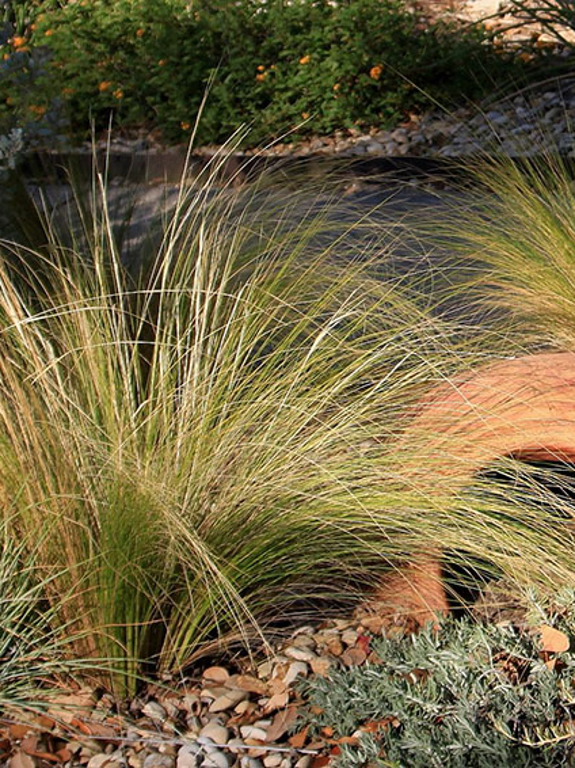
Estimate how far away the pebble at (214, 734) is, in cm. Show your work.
Opposite edges: (198, 733), (230, 733)
Physical span ≈ 5.7 cm
Span in the image = 230 - 198 = 32 px
Focal length ≈ 1170 px
Depth = focal length * physical span / span in the image = 1170 * 5.7 / 32 = 208.4 cm
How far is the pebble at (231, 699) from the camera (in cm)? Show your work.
Opposite edges: (210, 713), (242, 690)
Physical span ≈ 7.5 cm
Span in the image = sqrt((242 - 210)^2 + (713 - 690)^2) = 39 px
Depth = focal length * physical span / span in the image = 1170 * 7.5 / 39 = 225.0 cm
